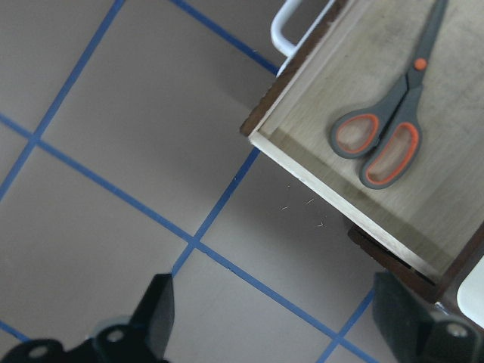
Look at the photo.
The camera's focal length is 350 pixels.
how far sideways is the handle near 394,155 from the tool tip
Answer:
Best guess: 13 centimeters to the right.
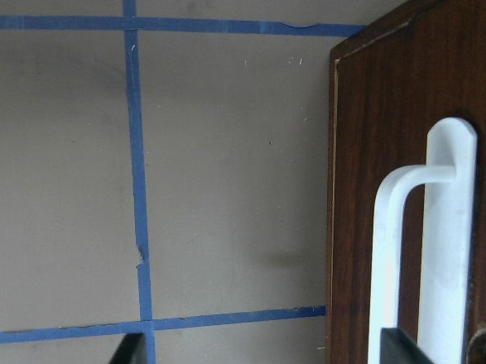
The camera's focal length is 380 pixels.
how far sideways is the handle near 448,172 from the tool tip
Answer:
Best guess: 8 centimeters to the right.
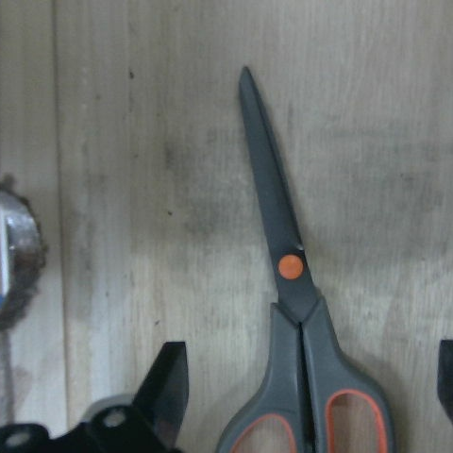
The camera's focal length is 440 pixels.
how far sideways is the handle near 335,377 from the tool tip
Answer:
Best guess: 1 centimeter to the right.
